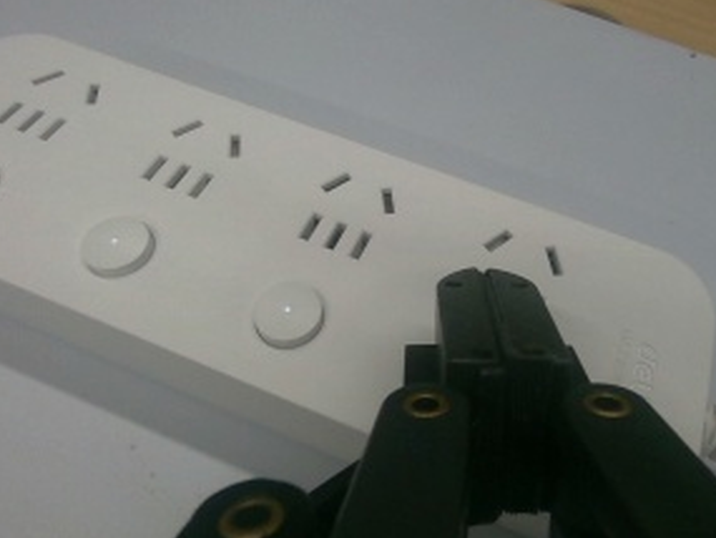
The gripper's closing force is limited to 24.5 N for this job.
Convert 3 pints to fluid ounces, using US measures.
48 US fluid ounces
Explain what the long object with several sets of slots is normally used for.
It is used to supply electricity to several plugged-in devices at once.
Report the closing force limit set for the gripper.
The gripper's closing force is limited to 24.5 N.
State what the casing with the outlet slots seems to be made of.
Plastic
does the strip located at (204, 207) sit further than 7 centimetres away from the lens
yes
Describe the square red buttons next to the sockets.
The buttons are round and white, not square and red.
